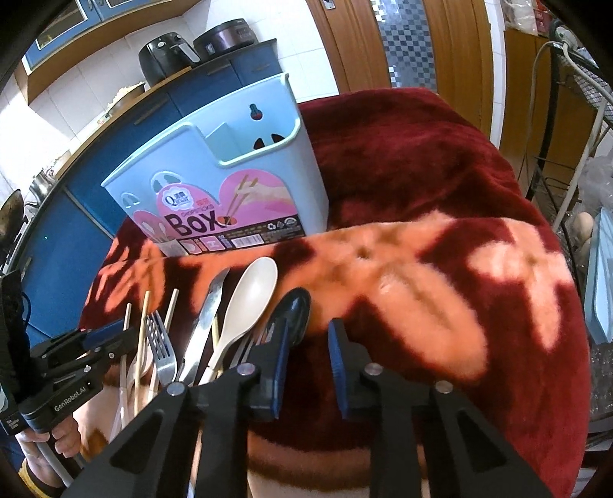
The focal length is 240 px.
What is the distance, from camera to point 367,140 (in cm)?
21.9

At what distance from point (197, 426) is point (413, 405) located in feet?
0.245

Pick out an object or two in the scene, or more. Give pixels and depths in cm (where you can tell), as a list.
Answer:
- black spoon (292, 312): 12.3 cm
- wire rack (589, 90)

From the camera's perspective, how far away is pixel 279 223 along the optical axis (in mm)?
168

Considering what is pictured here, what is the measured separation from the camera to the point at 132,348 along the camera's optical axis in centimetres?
15.4

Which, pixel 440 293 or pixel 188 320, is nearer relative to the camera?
pixel 440 293

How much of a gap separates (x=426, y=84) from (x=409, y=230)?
49.73 inches

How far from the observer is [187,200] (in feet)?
0.496

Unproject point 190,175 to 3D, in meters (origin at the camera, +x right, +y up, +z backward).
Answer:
(-0.078, 0.060, -0.134)

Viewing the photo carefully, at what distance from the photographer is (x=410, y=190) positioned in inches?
7.02

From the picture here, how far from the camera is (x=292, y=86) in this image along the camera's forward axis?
1.111m

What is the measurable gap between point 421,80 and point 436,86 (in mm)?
87

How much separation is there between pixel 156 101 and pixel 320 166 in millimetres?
742

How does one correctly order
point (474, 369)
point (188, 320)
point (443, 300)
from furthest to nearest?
1. point (188, 320)
2. point (443, 300)
3. point (474, 369)

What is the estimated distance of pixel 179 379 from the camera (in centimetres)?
12.7

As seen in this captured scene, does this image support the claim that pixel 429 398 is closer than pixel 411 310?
Yes

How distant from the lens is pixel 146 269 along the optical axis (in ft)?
0.724

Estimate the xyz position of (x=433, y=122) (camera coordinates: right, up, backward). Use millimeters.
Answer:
(141, 161, -200)
